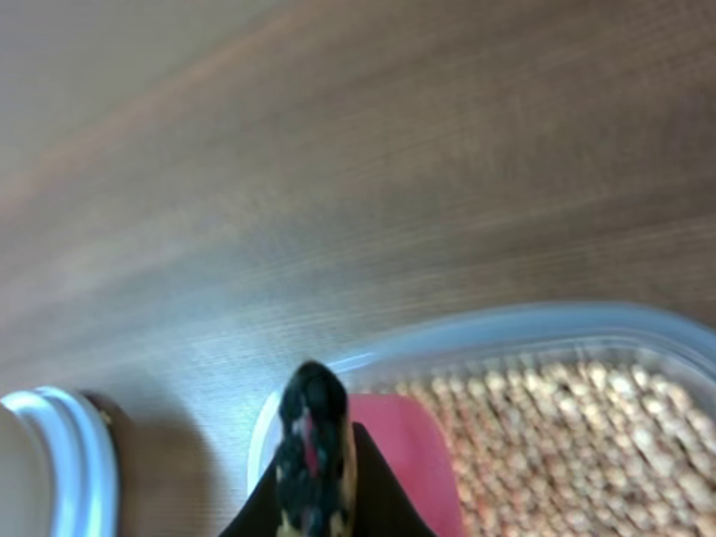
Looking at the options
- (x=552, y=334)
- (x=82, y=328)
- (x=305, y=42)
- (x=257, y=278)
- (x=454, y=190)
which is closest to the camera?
(x=552, y=334)

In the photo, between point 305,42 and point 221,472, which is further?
point 305,42

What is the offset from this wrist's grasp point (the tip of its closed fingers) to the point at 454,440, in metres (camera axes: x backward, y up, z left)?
(-0.081, -0.027, -0.040)

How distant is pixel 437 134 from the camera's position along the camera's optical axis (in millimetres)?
266

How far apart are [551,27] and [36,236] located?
0.46 m

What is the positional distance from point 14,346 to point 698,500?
48.5cm

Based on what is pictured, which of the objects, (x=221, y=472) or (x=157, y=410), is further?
(x=157, y=410)

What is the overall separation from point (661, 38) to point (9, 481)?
0.39 metres

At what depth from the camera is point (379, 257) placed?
261 mm

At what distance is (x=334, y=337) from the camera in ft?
0.85

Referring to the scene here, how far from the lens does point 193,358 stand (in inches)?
11.99

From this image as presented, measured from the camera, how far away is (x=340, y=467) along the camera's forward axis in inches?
2.53

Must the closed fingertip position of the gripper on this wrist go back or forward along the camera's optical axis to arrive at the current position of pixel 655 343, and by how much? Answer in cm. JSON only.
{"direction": "forward", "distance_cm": 3.8}

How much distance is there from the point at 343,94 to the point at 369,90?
1.9 centimetres

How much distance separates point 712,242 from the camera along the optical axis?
0.633ft

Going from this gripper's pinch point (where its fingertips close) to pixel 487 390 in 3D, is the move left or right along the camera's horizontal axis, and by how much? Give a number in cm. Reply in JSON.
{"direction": "right", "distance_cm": 5.1}

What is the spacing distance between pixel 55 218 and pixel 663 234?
47.3cm

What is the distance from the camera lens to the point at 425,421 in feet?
0.59

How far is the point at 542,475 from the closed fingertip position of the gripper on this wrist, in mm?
104

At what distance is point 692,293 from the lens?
0.627ft

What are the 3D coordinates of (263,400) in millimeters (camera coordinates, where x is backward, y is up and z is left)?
(-270, -74, 54)

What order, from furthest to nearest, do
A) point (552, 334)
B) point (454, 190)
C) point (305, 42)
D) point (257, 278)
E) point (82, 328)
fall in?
point (82, 328)
point (305, 42)
point (257, 278)
point (454, 190)
point (552, 334)

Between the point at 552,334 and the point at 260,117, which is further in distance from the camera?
the point at 260,117

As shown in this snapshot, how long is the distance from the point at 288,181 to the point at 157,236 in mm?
122

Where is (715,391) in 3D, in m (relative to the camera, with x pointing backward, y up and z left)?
(-0.132, -0.032, -0.094)

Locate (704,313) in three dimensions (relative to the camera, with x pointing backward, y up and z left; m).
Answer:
(-0.187, -0.017, -0.130)

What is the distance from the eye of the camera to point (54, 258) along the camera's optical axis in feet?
1.38
